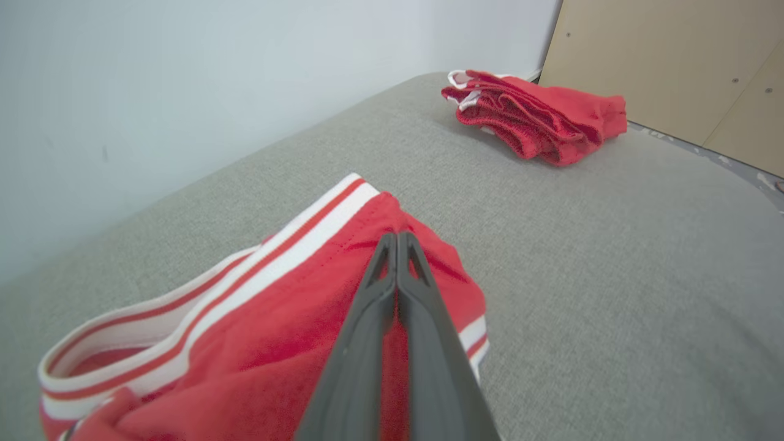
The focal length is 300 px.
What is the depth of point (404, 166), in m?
0.273
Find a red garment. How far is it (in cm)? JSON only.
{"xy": [554, 121], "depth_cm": 25.4}
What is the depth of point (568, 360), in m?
0.165
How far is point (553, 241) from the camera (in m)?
0.219
